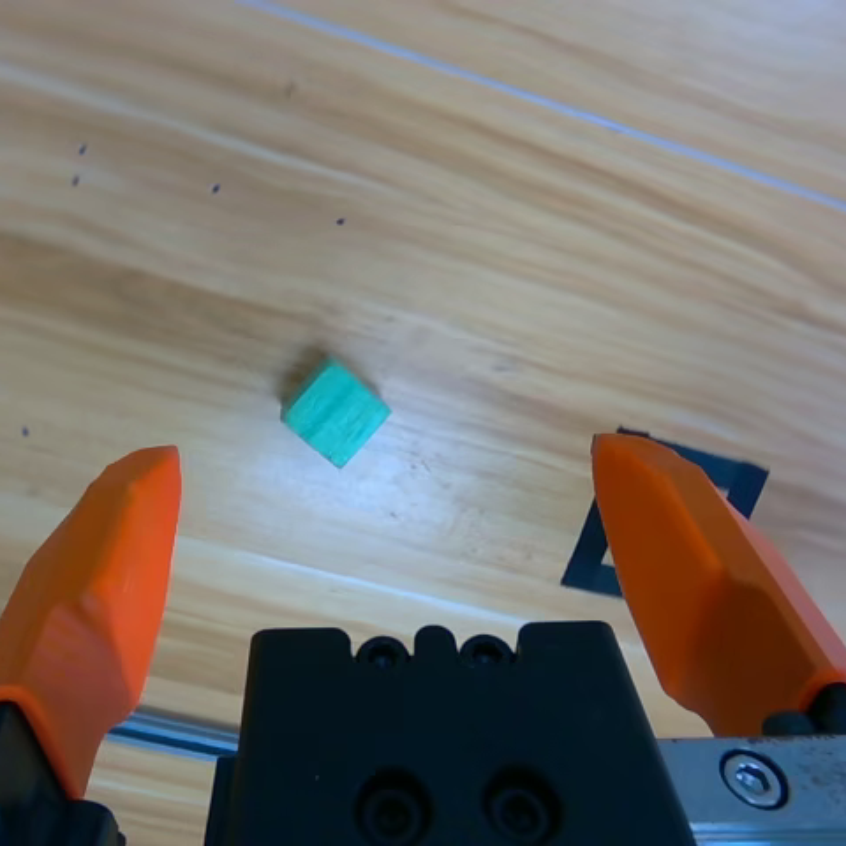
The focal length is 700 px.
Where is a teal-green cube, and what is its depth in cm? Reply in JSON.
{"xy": [333, 413], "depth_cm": 35.0}
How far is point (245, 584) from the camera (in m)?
0.409
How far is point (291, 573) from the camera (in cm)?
41.0
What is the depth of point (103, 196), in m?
0.358
